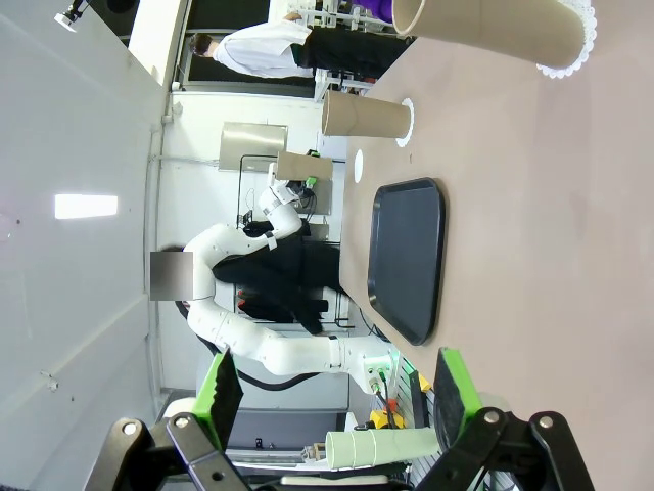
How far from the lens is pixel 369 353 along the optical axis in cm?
105.8

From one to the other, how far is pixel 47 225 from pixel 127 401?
6.942 feet

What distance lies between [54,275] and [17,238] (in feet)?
1.661

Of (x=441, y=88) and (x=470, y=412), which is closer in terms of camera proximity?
(x=470, y=412)

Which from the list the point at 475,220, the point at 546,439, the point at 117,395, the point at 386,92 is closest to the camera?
the point at 546,439

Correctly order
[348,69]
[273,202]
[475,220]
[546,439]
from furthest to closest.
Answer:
[348,69] → [273,202] → [475,220] → [546,439]

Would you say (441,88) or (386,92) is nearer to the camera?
(441,88)

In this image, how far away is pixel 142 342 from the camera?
3.740m

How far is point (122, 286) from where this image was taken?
3255 mm

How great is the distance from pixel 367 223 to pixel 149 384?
13.461 ft

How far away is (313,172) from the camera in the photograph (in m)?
1.079

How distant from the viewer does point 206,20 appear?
3.866m

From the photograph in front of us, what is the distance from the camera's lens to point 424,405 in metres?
0.832

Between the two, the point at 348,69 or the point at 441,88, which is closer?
the point at 441,88

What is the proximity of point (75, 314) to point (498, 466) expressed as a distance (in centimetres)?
306.9

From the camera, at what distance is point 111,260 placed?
9.918 feet

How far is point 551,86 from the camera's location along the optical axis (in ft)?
0.935

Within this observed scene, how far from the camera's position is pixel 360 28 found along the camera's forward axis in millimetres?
2879

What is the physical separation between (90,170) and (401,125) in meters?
2.836

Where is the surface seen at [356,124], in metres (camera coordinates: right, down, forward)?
(0.043, -0.235, 0.637)

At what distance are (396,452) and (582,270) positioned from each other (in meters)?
0.625

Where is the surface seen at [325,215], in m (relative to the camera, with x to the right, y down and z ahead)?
(-0.084, -0.501, 4.616)

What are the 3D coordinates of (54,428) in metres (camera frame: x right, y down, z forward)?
(-1.941, 1.206, 1.867)
